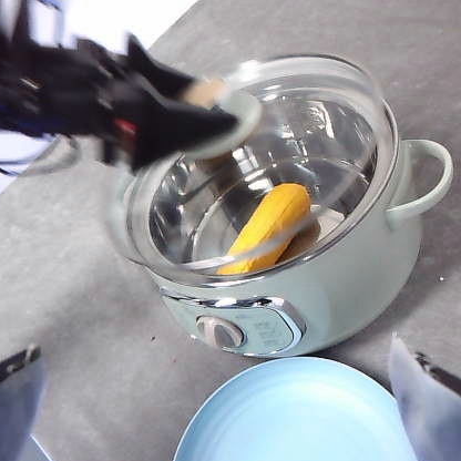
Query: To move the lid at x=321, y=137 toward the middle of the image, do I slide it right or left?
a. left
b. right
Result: a. left
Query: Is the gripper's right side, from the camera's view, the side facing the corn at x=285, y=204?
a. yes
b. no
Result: a. yes
